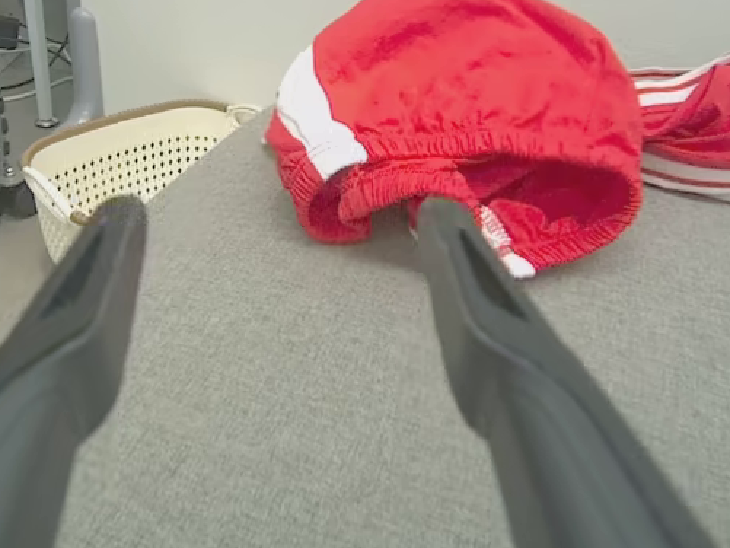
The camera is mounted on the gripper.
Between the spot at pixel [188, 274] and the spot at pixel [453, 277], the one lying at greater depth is the spot at pixel [188, 274].
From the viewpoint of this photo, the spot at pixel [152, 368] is 280 millimetres away.
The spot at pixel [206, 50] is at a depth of 939 millimetres.
